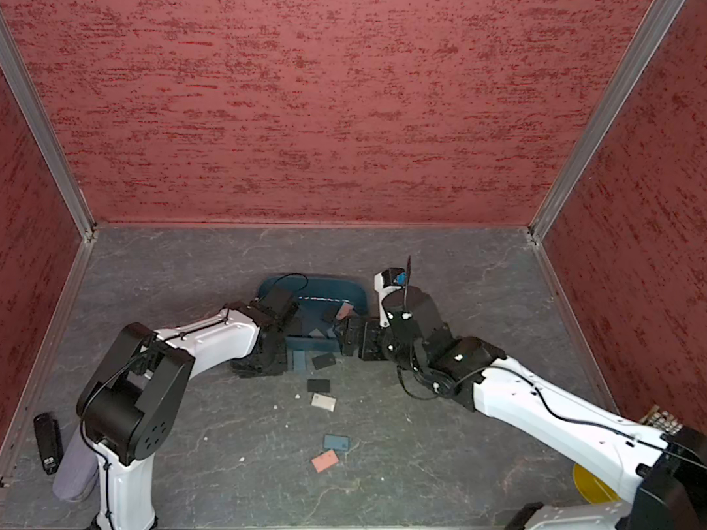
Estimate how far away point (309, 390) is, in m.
0.943
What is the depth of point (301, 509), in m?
0.809
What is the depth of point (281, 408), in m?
0.923
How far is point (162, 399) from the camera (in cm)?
50.5
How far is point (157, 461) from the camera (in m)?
0.860
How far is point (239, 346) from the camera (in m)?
0.660
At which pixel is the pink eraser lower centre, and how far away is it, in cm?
(328, 459), 85.4 cm
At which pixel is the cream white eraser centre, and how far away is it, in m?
(322, 400), 0.927 m
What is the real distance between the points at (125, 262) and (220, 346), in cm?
63.2
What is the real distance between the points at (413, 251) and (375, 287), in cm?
45.2
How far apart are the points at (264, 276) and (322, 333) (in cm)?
21.1
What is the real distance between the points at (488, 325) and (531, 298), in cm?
13.8
